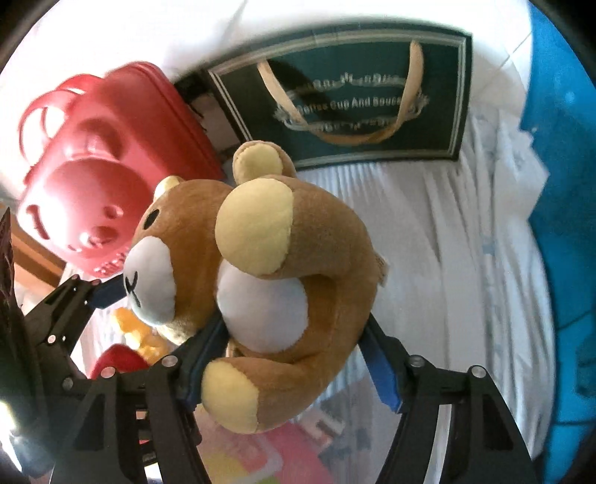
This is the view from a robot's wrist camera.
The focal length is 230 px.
### How far back from the lens is pixel 397,81 in inches? Reply in plain English.
Roughly 5.6 in from the viewpoint.

### Pixel 146,281: less than 8.4 in from camera?
Yes

### How long would a straight line from pixel 146,281 to pixel 222,416 be in inches? Reply in plain English.
I'd say 2.6 in.

### Camera distance of pixel 262,90 in inches? Reply in plain English.
Roughly 6.6 in from the viewpoint.

